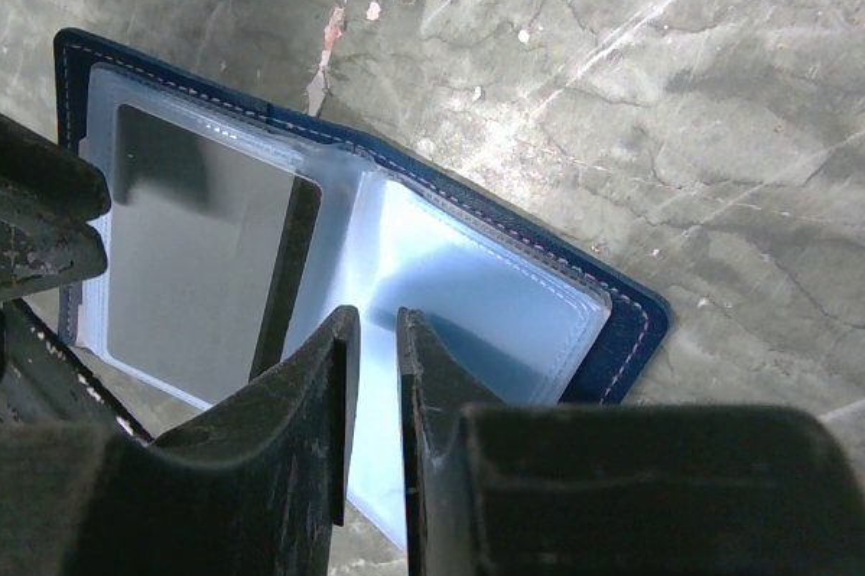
Q1. To place the grained navy cover located at 631,335 at the wallet located at 277,220, which direction across the image would it travel, left or right?
A1. Left.

Q2. Would moving the gripper ahead by 5 centimeters leave its fingertips short of the wallet located at 277,220?
A2. No.

